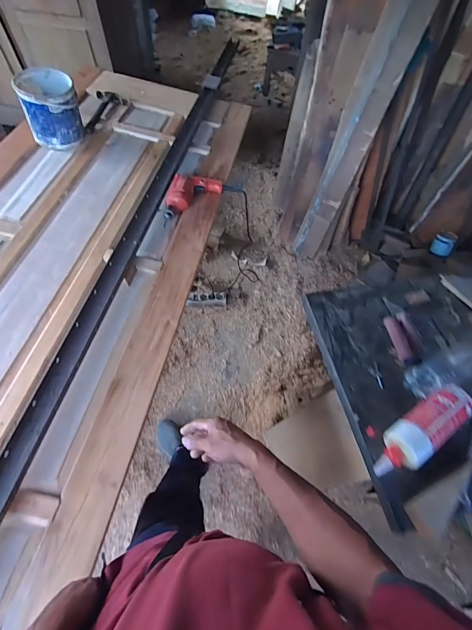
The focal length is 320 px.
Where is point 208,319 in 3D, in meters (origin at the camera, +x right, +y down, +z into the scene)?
(-0.146, 0.018, 1.664)

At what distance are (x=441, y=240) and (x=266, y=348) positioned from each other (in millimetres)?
1300

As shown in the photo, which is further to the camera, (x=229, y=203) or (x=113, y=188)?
(x=229, y=203)

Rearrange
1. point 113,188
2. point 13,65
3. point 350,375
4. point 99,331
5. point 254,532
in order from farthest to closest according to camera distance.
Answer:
point 13,65 > point 254,532 > point 113,188 > point 99,331 > point 350,375

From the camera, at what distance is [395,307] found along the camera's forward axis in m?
0.76

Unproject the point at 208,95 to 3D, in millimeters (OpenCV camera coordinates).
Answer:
(-130, -1027, 1441)

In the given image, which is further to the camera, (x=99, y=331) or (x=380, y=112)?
(x=380, y=112)

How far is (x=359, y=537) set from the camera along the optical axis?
40.0cm

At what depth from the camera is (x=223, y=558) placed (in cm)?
36.0

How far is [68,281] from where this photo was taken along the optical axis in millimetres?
900

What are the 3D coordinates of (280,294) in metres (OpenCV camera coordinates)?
(0.252, -0.122, 1.788)

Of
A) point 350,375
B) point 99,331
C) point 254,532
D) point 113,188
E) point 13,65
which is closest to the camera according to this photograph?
point 350,375

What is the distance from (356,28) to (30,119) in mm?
1387

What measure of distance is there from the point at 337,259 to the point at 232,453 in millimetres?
1646

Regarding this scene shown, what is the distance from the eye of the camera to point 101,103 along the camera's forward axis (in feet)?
4.33

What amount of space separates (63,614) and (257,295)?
4.820ft

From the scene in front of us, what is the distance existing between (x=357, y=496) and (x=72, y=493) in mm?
1092

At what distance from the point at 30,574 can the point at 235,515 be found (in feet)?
2.76

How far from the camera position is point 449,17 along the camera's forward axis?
1427mm

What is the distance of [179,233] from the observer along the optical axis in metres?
1.04

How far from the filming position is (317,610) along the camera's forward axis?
273 millimetres

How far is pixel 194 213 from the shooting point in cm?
108.9

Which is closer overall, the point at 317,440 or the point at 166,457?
the point at 317,440
